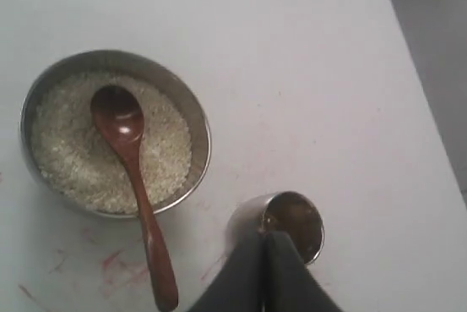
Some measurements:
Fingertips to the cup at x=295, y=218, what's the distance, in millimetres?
Roughly 289 millimetres.
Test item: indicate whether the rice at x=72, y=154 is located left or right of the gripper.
Left.
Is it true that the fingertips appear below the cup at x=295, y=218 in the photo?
Yes.
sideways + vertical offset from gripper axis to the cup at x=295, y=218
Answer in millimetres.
Right by 30 millimetres / down by 126 millimetres.
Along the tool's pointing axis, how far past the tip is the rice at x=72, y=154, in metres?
Roughly 0.199 metres.
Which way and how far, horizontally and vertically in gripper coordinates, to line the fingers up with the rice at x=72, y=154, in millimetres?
Left by 147 millimetres / down by 37 millimetres.
